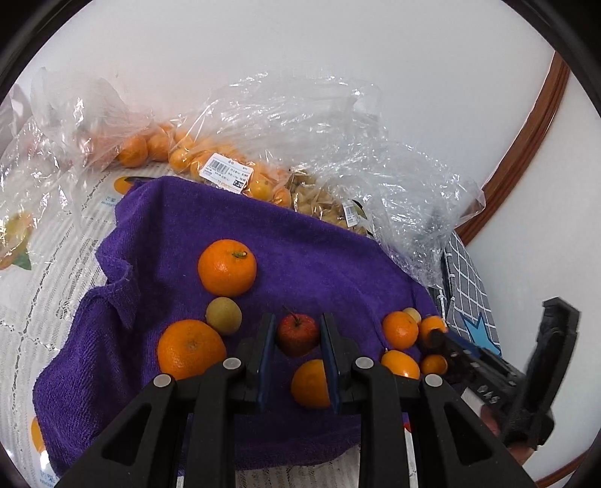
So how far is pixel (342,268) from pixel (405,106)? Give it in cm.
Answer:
Straight line: 33.7 centimeters.
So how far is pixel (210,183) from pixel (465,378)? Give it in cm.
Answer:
Straight line: 32.8 centimeters.
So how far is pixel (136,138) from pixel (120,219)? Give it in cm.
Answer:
Straight line: 12.9 centimeters.
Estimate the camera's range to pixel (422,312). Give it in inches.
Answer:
Looks like 10.2 inches.
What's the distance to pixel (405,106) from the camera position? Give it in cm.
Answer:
The camera is 32.3 centimeters from pixel (405,106).
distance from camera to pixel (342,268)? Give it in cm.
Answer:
It's about 26.6 centimeters away.
